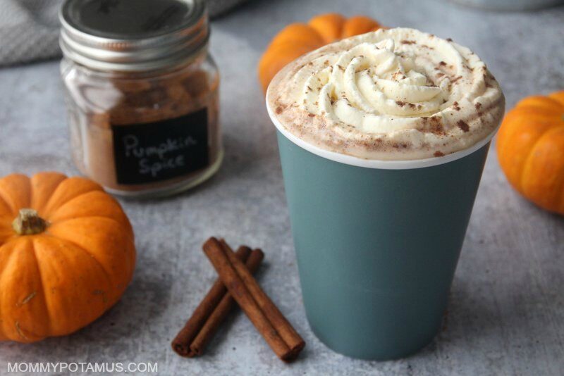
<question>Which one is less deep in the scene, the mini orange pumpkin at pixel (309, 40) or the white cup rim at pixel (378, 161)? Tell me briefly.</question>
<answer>That would be the white cup rim.</answer>
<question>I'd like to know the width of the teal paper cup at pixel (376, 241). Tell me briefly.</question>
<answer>Best guess: 77 mm.</answer>
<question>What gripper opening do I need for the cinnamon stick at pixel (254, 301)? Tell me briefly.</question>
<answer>11 mm</answer>
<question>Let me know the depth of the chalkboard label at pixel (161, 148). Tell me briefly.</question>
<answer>Looks like 518 mm.</answer>
